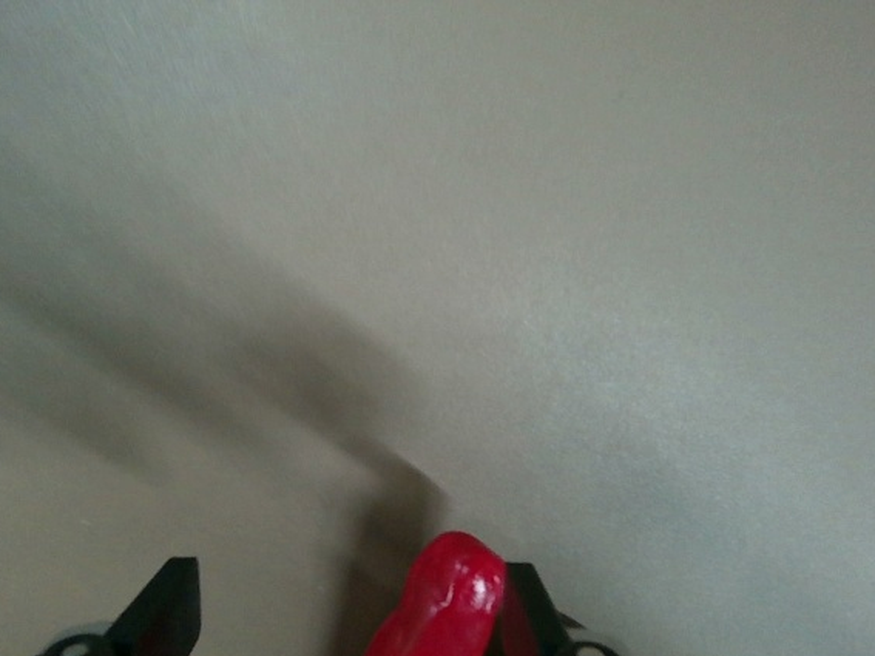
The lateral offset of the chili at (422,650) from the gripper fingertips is 0.8 in to the right.
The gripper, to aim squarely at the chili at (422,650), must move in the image down.
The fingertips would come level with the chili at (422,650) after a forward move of 0.6 in.
